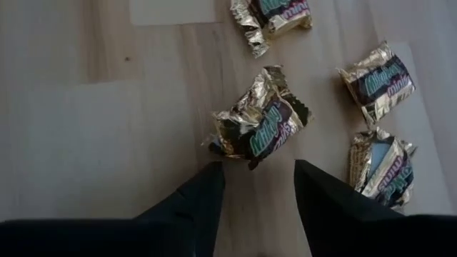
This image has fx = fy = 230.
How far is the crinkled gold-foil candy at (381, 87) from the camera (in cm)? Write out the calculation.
Actual size ≈ 3.0 cm
Opposite edges: (364, 59), (393, 107)
Size in the image = sqrt((393 - 364)^2 + (107 - 59)^2) = 56 px
Distance = focal length * actual size / size in the image = 230 * 3.0 / 56 = 12.3 cm
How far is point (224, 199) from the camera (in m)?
0.109
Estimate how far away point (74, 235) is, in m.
0.036
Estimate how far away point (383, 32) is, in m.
0.139
